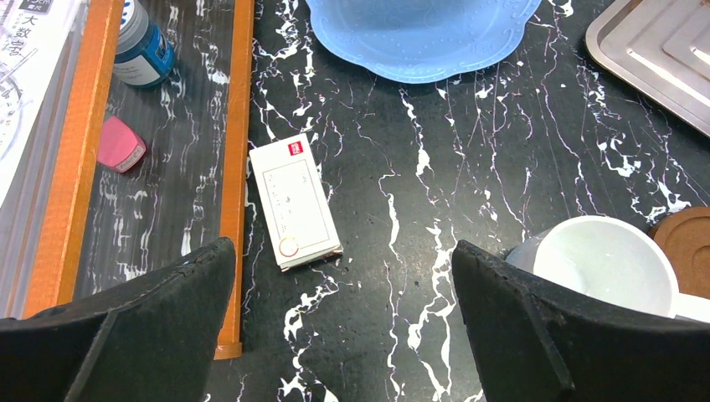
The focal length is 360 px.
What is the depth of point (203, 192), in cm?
35.8
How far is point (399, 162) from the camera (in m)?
0.36
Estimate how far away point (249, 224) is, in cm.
34.6
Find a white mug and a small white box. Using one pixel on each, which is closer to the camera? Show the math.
White mug: at (595, 255), depth ~ 25.9 cm
Small white box: at (296, 211), depth ~ 31.1 cm
Compare the depths: 25.9 < 31.1
Closer to the camera: white mug
